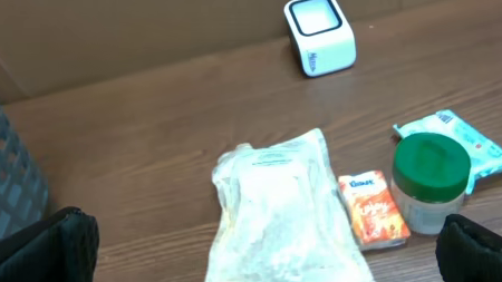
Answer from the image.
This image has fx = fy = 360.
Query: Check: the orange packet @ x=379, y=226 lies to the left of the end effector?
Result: nope
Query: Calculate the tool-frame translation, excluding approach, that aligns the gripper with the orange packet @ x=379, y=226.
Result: Go 11.4 cm right and 19.2 cm down.
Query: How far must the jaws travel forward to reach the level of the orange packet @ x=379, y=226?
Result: 19.1 cm or so.
